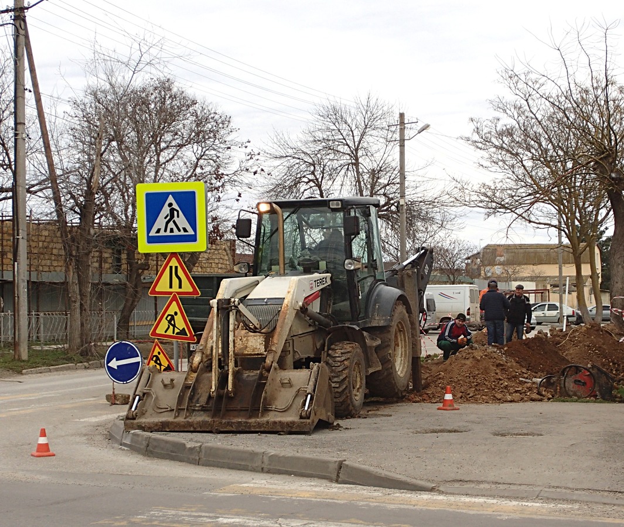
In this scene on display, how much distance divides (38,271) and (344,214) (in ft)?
65.5

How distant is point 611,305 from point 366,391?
954 cm

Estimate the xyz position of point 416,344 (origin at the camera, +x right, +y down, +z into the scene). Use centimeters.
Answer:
(176, 136, 1388)

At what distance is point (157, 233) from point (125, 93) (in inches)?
729

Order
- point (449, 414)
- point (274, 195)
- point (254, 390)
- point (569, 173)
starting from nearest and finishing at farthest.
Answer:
point (254, 390) < point (449, 414) < point (569, 173) < point (274, 195)

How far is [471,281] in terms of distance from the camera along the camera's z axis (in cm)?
6850

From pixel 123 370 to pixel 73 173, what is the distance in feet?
46.8

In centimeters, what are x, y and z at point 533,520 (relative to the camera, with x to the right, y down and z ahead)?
(159, 185, 594)

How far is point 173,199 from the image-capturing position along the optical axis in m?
11.0

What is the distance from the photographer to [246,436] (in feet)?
30.4

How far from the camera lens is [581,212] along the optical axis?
27156 mm

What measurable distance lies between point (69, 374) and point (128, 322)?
9.07 m

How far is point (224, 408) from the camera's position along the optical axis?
9.57 m

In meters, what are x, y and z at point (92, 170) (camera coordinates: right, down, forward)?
(-6.76, -2.87, 25.39)

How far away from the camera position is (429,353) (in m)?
28.2

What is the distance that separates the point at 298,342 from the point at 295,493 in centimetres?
387

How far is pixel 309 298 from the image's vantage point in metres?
10.9

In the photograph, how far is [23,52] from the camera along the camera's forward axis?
2277 cm

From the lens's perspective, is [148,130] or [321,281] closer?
[321,281]

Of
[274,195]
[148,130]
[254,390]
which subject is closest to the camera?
[254,390]

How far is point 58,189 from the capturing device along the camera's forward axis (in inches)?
944

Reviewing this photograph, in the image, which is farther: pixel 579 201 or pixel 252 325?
pixel 579 201

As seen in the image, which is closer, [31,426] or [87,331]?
[31,426]
